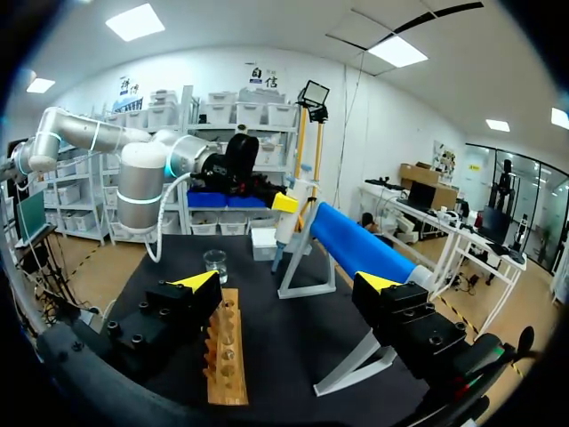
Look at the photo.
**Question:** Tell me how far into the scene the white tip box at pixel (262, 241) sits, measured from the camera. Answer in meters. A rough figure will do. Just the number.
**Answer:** 0.6

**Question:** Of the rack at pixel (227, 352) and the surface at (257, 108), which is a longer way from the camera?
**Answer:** surface at (257, 108)

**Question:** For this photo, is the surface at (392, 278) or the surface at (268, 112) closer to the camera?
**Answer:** surface at (392, 278)

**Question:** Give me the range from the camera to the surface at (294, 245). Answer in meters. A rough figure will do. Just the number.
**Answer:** 0.7

